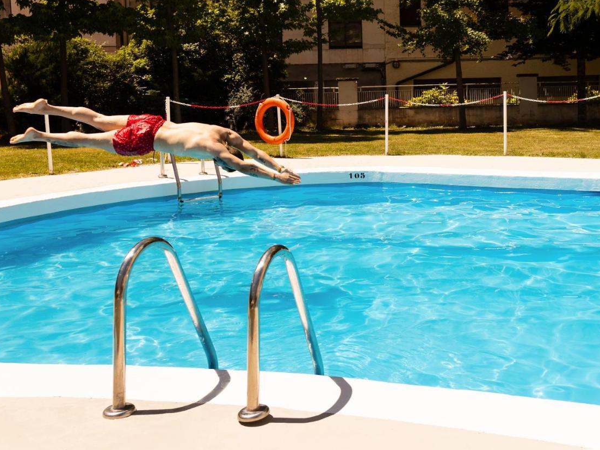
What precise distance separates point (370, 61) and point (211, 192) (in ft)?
77.0

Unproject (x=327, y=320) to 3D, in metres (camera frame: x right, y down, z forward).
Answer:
(0.25, 0.88, 6.51)

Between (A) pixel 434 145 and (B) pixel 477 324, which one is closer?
(B) pixel 477 324

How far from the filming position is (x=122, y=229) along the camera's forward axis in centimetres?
998

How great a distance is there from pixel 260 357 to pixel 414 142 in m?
15.8

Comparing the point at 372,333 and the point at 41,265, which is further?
the point at 41,265

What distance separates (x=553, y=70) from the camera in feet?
109

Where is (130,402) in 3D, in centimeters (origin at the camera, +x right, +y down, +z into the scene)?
(-76, 80, 317)

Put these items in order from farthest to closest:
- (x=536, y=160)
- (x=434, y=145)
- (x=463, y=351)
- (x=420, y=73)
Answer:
(x=420, y=73) > (x=434, y=145) > (x=536, y=160) > (x=463, y=351)

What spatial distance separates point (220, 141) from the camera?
719cm

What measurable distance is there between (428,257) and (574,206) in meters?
3.75

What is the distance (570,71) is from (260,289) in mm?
34040

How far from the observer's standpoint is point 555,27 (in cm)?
2755

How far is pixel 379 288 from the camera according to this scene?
295 inches

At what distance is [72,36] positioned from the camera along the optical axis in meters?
21.7

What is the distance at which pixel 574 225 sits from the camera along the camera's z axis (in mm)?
9960

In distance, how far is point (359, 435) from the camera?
279 cm

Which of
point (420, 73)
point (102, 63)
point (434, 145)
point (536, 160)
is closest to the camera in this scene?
point (536, 160)

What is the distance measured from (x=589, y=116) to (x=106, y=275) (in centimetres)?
2477

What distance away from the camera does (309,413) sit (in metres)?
3.02

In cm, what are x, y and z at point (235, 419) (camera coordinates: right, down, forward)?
(-27, 82, 297)

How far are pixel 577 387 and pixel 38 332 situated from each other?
4.46 metres

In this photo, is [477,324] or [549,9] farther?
[549,9]
